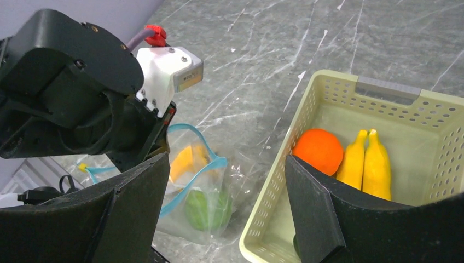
(1) If something struck the orange ball on its right as seen in the photo, would the orange ball move toward the edge or the middle of the frame?
a) the middle b) the edge
Solution: a)
(2) With the least rotation, the arm should get the basket at column 350, row 103 off the edge of the image. Should the camera yaw left or right?
a) left b) right
Solution: a)
(3) Which gripper side, left or right, should face the orange ball for a sideways push, as the camera sees it?
a) right b) left
Solution: a)
(4) To slide the basket at column 350, row 103 away from the centre of the photo, which side of it should I push, left or right?
a) left b) right
Solution: a)
